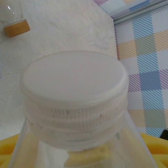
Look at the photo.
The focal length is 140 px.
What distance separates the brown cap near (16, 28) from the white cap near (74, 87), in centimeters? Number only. 21.6
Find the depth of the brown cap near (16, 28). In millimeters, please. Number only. 227
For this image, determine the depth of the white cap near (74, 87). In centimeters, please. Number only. 6.2
